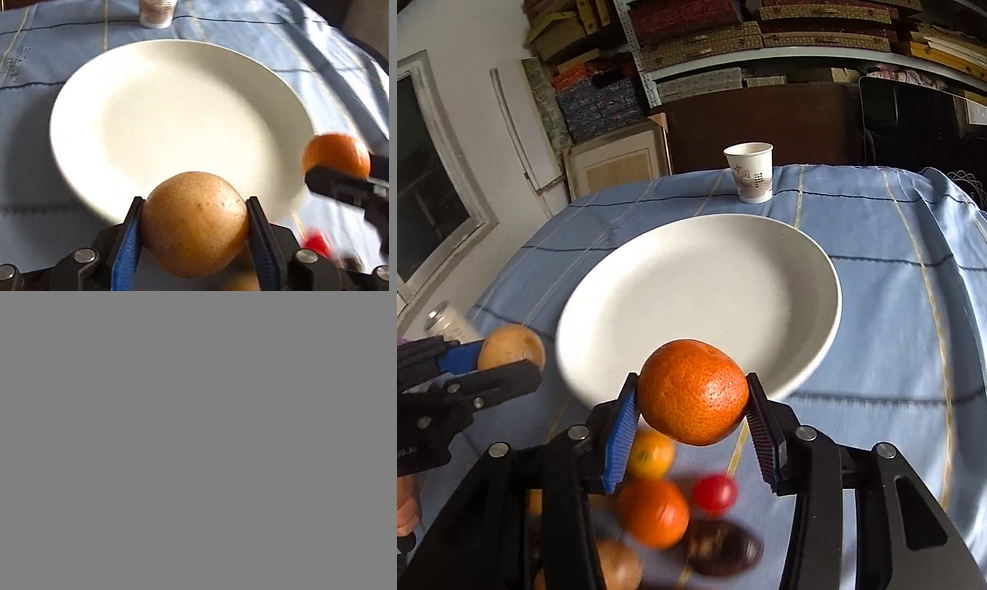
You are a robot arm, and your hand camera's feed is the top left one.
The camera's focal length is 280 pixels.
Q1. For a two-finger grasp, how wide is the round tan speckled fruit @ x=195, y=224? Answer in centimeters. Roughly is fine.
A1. 4

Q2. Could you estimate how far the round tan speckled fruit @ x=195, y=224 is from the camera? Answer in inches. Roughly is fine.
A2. 4

